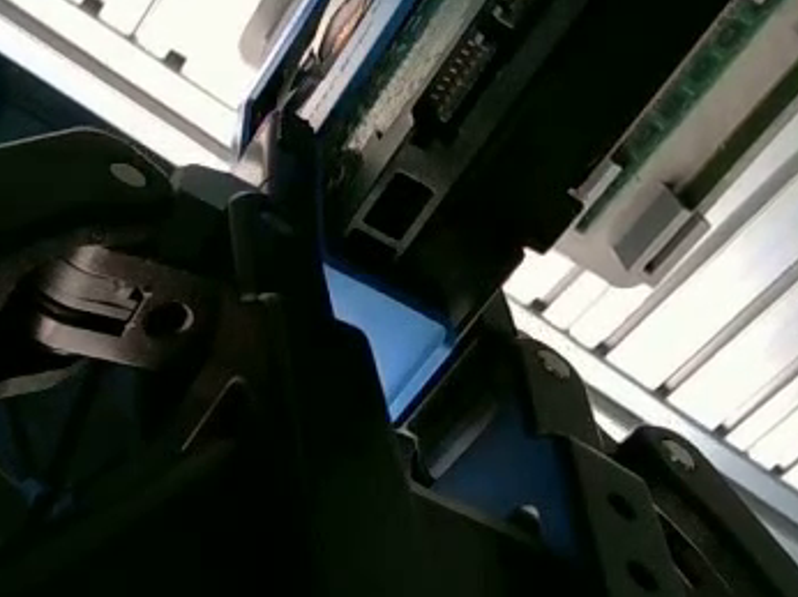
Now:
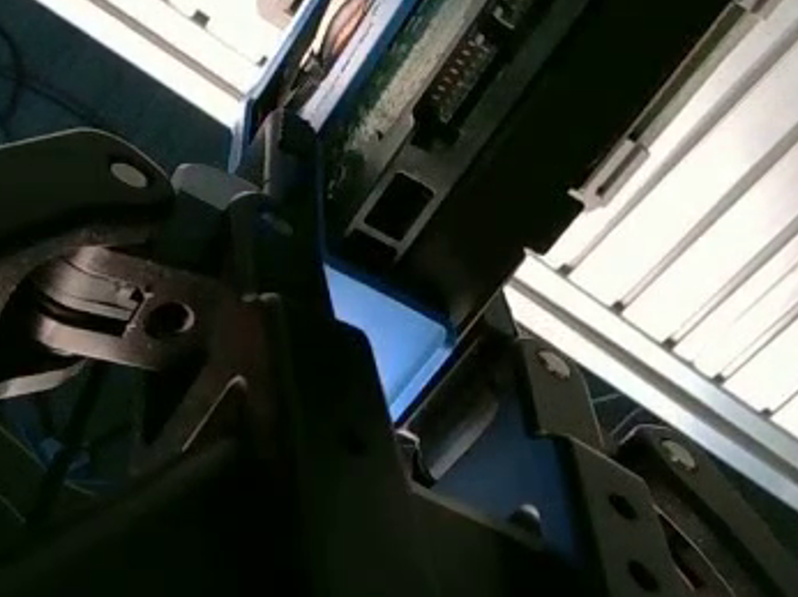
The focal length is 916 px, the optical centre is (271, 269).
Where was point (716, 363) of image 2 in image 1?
[772, 454]
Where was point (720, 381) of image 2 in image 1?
[779, 473]
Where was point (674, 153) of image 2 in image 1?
[733, 218]
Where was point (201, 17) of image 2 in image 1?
[176, 58]
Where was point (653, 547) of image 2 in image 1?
on the gripper
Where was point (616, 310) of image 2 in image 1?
[661, 394]
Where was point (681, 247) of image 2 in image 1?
[738, 325]
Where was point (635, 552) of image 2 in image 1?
on the gripper
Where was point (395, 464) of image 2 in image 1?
on the gripper
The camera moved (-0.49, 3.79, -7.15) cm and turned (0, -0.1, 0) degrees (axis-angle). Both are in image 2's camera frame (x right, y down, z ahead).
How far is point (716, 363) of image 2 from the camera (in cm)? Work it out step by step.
Match in image 1: (772, 454)
Lens distortion: small
With the camera's turn undone = (772, 454) rotated by (0, 0.1, 0) degrees = (774, 454)
Parallax in y = 454 - 363 = 91 px
Pixels from centre = 454 - 269 = 185 px
Depth = (focal length * move down - pixels from centre * move ahead) / parallax = (916 * 3.79 - 185 * (-7.15)) / 91 = (3471.64 - (-1322.75)) / 91 = 4794.39 / 91 = 52.7 cm
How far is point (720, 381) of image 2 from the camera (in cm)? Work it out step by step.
Match in image 1: (779, 473)
Lens distortion: small
With the camera's turn undone = (779, 473) rotated by (0, 0.1, 0) degrees = (781, 473)
Parallax in y = 473 - 381 = 92 px
Pixels from centre = 473 - 269 = 204 px
Depth = (focal length * move down - pixels from centre * move ahead) / parallax = (916 * 3.79 - 204 * (-7.15)) / 92 = (3471.64 - (-1458.6)) / 92 = 4930.24 / 92 = 53.6 cm
